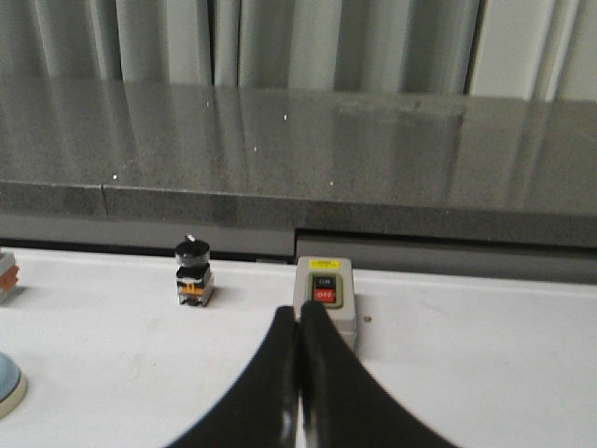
Query: how far is it the spot at (377, 305) to the spot at (429, 296)
(A) 43 mm (B) 19 mm (C) 64 mm (D) 28 mm
Result: C
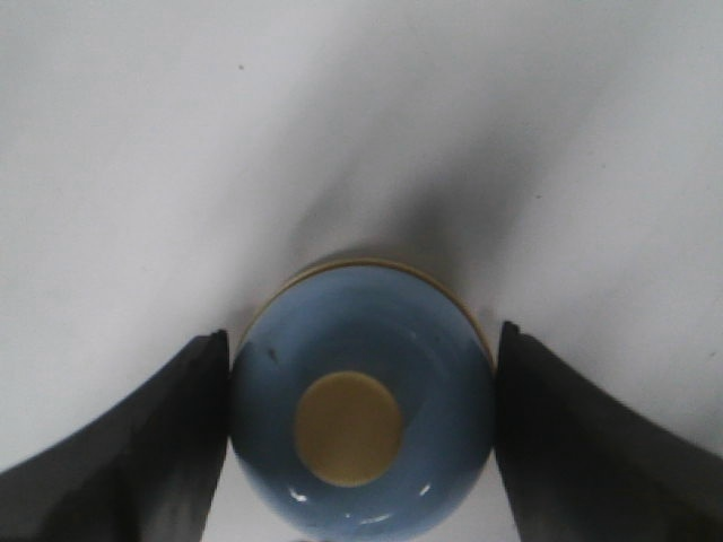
Query: how far is it the spot at (220, 384) to the spot at (515, 32)
(A) 110 mm (B) 215 mm
Result: A
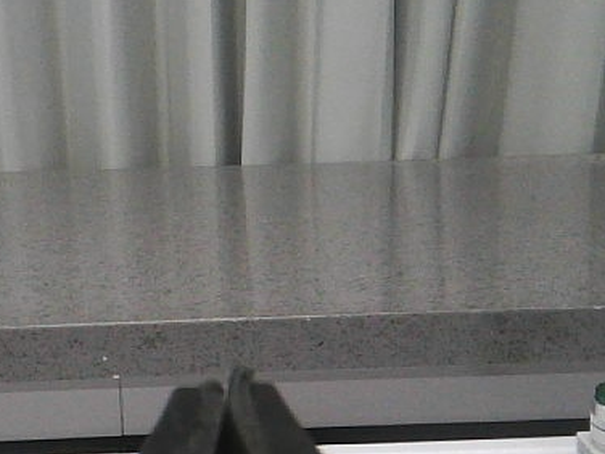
Query: how far is it the spot at (304, 271) to the spot at (551, 255)
(A) 123 mm (B) 199 mm
Result: B
